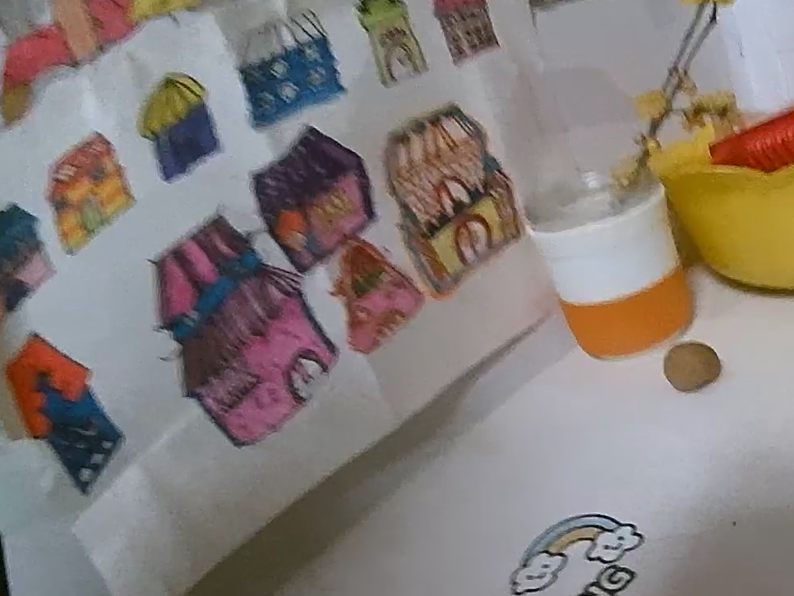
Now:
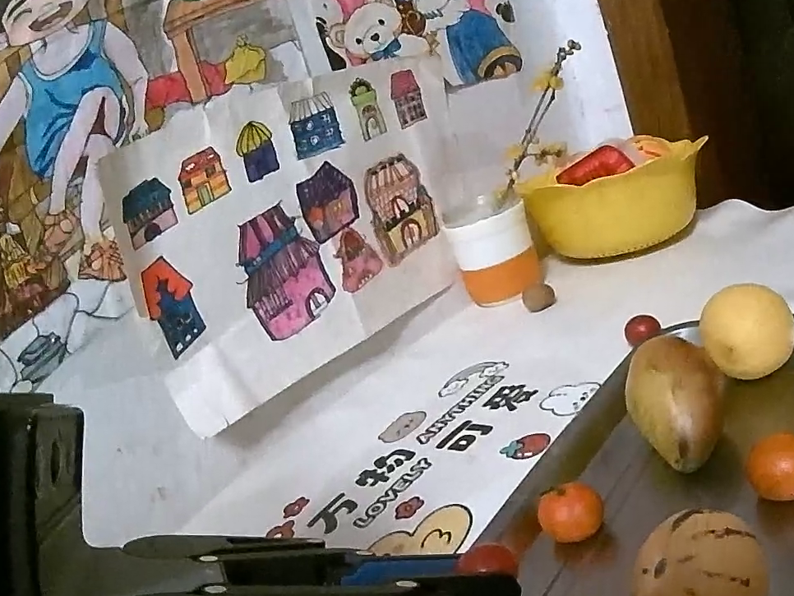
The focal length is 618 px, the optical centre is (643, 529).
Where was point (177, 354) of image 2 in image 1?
[86, 486]
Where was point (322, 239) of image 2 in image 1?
[306, 265]
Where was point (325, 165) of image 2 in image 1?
[309, 135]
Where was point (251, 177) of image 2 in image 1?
[168, 173]
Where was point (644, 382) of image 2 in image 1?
out of view
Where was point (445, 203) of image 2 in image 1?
[533, 185]
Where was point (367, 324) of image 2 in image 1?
[398, 401]
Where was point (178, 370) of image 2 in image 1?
[91, 511]
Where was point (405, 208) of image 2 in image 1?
[462, 196]
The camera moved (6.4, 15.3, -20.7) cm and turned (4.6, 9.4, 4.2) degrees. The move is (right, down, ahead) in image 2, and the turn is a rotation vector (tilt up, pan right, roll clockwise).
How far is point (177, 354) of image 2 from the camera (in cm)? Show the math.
In image 1: (86, 486)
Lens distortion: too large to triangulate
Estimated depth ≈ 36.7 cm
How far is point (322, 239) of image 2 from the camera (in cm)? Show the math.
In image 1: (306, 265)
Lens distortion: too large to triangulate
Estimated depth ≈ 43.4 cm
